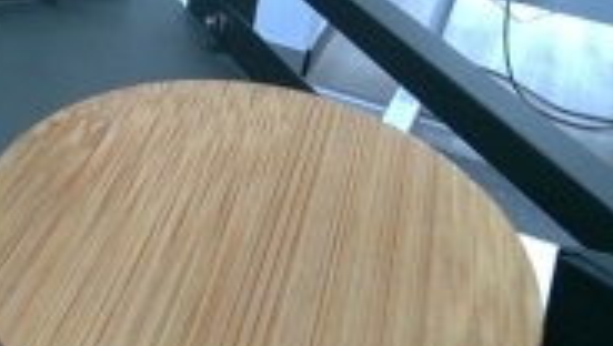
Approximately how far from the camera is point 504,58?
2.218 meters

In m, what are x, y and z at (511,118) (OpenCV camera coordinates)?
(0.044, -0.012, 0.175)

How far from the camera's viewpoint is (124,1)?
30.4 centimetres

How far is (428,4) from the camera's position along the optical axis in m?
2.244

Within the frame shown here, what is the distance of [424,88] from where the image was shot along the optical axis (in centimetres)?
19.4

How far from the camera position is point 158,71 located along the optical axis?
0.263 meters

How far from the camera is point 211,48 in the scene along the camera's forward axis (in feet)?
0.930

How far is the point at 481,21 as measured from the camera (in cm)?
236.7

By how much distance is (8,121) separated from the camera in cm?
22.4

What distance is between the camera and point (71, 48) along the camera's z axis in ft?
0.878
